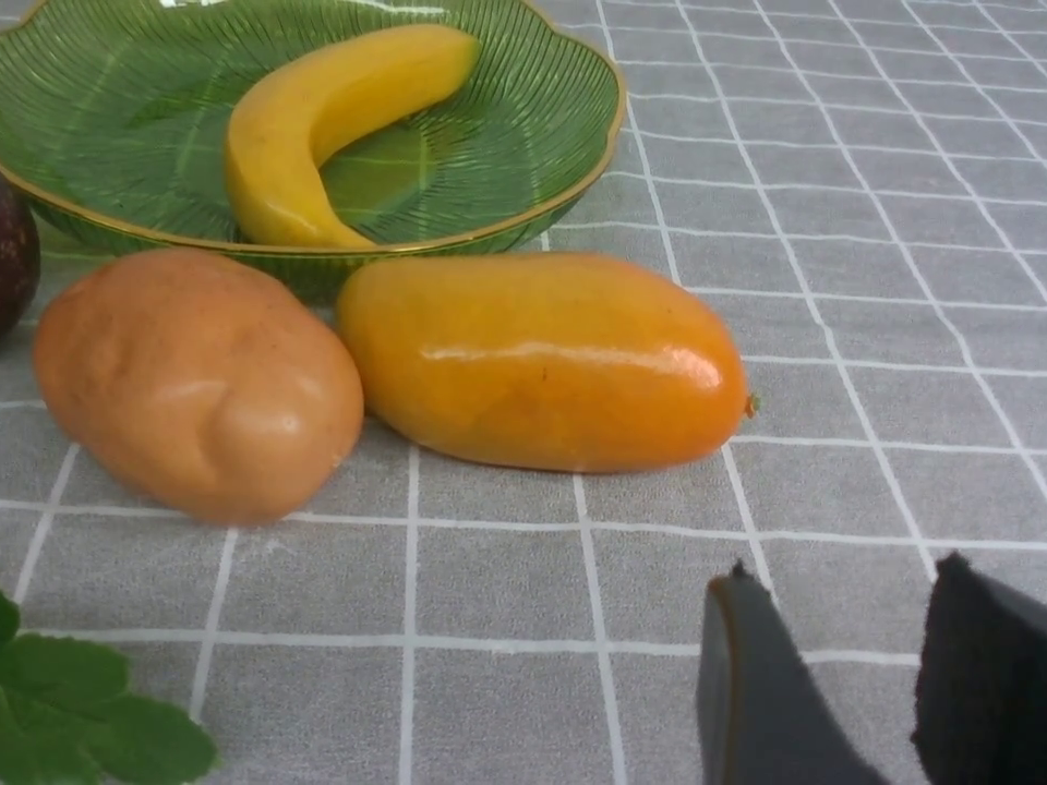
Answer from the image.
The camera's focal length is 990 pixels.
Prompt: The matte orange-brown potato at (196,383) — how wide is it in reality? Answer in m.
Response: 0.08 m

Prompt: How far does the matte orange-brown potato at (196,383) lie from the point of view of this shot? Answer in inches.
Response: 9 in

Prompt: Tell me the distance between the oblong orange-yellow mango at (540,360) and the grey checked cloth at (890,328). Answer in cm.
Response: 16 cm

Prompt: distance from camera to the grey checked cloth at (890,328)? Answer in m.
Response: 0.36 m

